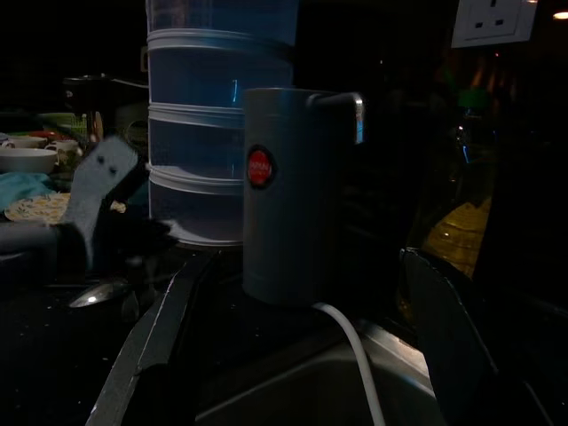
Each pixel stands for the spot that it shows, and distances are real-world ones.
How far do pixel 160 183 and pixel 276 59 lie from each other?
248mm

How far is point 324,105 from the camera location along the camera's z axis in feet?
1.118

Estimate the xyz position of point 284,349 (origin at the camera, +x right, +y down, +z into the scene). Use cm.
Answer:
(0.0, 14.7, 36.4)

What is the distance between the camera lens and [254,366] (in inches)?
13.36

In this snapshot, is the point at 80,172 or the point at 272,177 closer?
the point at 80,172

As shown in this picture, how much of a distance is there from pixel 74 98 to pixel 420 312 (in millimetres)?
849

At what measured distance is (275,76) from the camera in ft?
1.747

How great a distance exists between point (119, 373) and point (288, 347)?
0.326 metres

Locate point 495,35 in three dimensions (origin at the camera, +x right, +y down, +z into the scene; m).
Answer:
(0.212, -0.168, 0.361)

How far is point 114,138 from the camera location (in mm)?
302

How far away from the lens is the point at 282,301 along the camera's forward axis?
0.406 m

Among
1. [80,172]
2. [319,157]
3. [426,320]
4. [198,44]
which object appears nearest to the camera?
[426,320]

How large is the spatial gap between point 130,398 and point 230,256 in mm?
477

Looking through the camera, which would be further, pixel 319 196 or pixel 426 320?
pixel 319 196

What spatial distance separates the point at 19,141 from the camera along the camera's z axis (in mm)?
918

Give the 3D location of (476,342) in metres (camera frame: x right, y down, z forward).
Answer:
(0.038, 0.027, 0.071)

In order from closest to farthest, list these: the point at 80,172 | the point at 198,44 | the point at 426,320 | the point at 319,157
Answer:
the point at 426,320 → the point at 80,172 → the point at 319,157 → the point at 198,44

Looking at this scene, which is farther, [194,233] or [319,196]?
[194,233]

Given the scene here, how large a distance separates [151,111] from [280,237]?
307 millimetres

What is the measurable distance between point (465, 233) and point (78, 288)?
0.428m

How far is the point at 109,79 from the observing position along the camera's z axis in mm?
772

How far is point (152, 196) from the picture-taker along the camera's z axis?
558 mm

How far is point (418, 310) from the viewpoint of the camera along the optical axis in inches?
3.87
